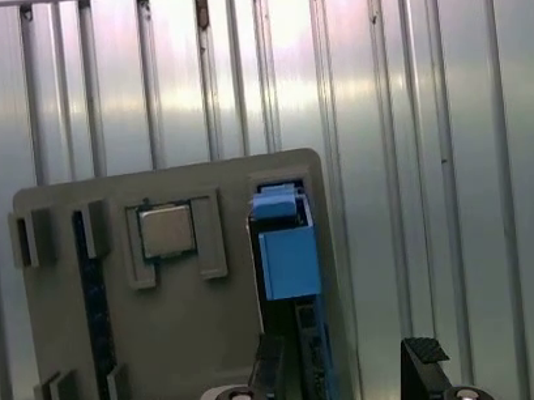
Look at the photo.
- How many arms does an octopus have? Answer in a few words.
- Eight arms
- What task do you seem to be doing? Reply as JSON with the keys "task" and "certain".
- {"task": "handling computer parts held in a grey tray", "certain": false}
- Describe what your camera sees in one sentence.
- A grey holder with a square metal-topped chip and a long narrow part with blue pieces on it lies on a ridged silvery metal surface, with dark gripper fingers at the bottom edge.
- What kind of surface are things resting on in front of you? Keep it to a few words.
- A ridged, silvery metal surface
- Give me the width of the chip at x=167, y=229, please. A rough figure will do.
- ~0.03 m
